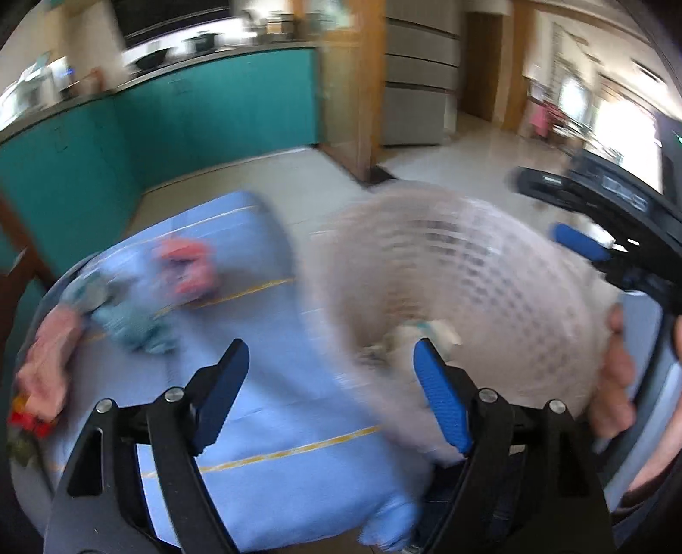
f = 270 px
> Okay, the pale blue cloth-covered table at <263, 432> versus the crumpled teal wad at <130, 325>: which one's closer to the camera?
The pale blue cloth-covered table.
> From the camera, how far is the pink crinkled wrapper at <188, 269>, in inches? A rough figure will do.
8 inches.
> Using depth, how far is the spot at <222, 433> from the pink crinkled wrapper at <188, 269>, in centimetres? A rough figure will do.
15 centimetres.
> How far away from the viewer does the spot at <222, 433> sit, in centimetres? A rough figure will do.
15 centimetres.
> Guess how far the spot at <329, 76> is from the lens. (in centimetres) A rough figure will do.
125 centimetres.
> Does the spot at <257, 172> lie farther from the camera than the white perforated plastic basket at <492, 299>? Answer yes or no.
Yes.
